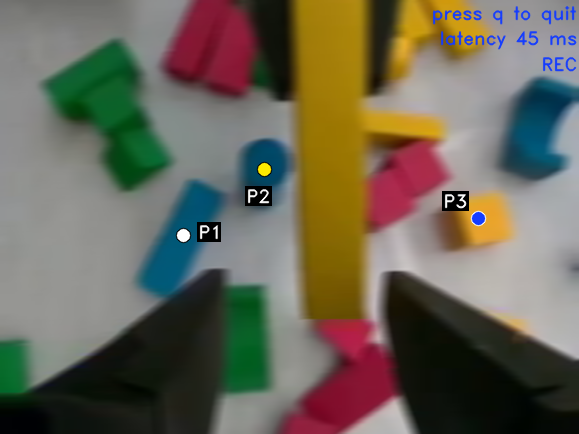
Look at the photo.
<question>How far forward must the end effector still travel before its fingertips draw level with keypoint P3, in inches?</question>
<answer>7.4 in.</answer>
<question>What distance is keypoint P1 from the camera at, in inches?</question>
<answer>12.6 in.</answer>
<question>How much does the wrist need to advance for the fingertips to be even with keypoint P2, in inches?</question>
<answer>6.8 in.</answer>
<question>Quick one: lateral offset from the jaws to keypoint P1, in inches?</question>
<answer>Left by 2.4 in.</answer>
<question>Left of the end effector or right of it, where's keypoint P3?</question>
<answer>Right.</answer>
